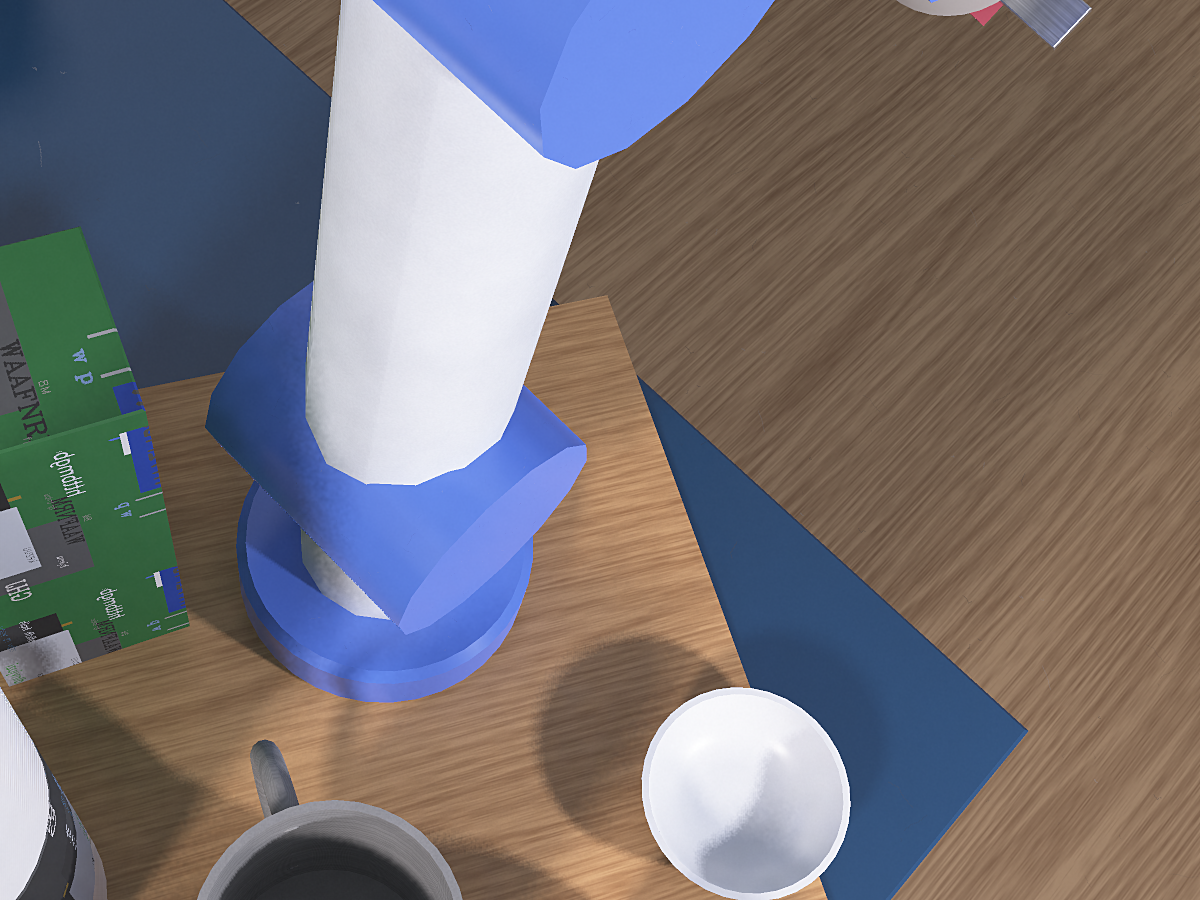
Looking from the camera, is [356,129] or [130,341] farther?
[130,341]

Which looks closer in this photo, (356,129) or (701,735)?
(356,129)

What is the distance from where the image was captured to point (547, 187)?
0.40m

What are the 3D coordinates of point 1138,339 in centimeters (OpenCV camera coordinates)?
(57.2, -11.7, 168.5)

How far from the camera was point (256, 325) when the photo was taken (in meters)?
0.73

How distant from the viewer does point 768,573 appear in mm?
724

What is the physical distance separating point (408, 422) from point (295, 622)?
178 mm

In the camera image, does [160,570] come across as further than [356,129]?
Yes

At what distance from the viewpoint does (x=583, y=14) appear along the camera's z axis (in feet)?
0.96

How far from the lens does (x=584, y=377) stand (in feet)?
2.45

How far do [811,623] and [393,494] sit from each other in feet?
0.85

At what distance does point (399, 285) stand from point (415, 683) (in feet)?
0.84

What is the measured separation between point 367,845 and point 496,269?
0.837 feet

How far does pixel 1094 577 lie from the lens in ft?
5.10

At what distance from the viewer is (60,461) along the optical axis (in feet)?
1.61

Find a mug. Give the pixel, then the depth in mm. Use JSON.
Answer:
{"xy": [325, 849], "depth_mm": 592}

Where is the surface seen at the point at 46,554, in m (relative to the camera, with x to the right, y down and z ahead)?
(-0.191, 0.036, 0.546)

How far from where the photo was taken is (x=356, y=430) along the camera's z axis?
0.51m
